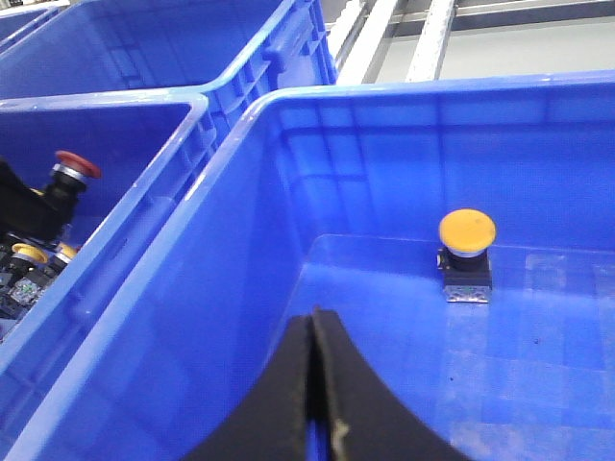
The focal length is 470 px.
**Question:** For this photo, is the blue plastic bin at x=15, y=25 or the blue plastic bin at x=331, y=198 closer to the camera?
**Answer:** the blue plastic bin at x=331, y=198

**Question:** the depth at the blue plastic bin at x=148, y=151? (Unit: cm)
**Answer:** about 45.0 cm

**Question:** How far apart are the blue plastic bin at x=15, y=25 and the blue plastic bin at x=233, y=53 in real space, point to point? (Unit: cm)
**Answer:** about 33.5 cm

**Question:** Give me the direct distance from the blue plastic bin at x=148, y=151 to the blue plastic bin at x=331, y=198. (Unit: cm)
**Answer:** about 18.1 cm

